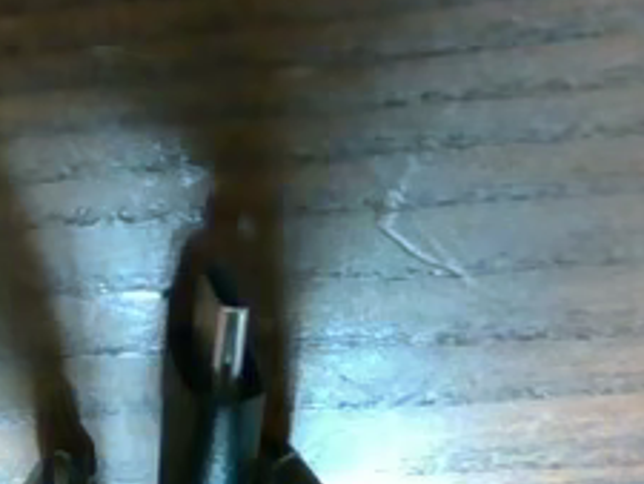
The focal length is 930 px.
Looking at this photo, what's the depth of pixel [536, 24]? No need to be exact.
about 7 centimetres
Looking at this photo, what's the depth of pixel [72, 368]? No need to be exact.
about 8 centimetres
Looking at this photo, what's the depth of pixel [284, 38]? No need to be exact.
about 6 centimetres
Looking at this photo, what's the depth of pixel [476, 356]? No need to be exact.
about 9 centimetres
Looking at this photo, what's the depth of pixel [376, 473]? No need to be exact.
about 10 centimetres
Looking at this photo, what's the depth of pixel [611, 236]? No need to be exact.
about 8 centimetres
